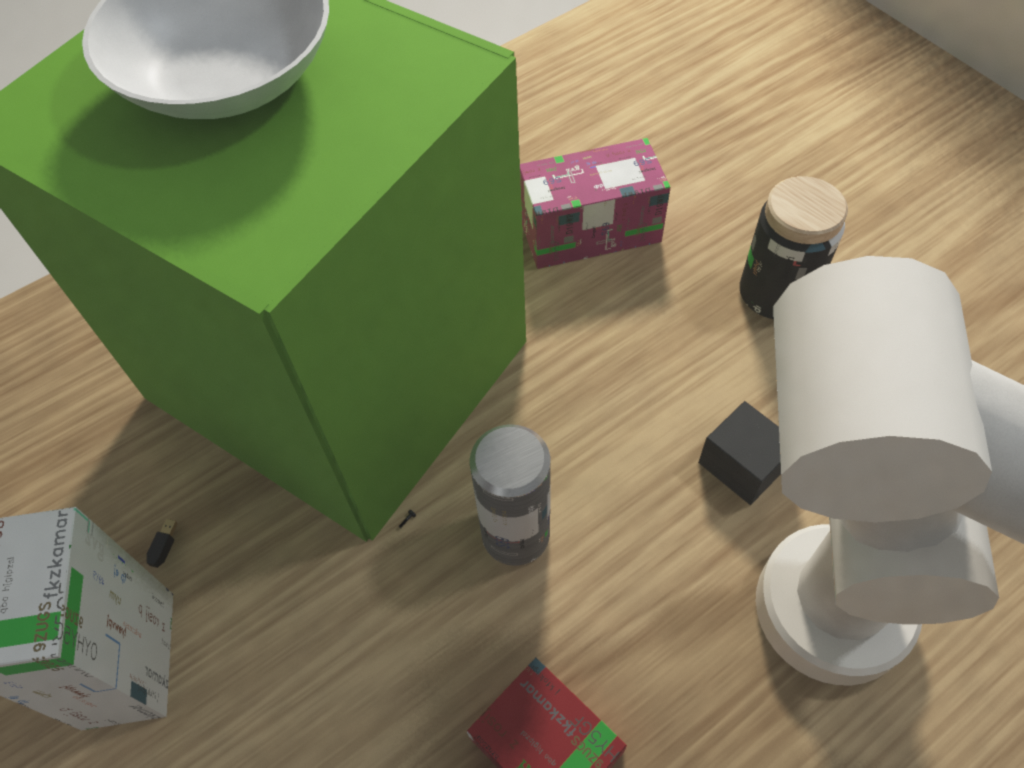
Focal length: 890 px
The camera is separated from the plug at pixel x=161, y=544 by 68 cm.
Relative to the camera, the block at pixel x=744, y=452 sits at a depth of 67 cm.
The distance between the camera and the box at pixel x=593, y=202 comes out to 77 cm.
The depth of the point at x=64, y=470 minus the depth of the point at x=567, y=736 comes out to 15 cm.
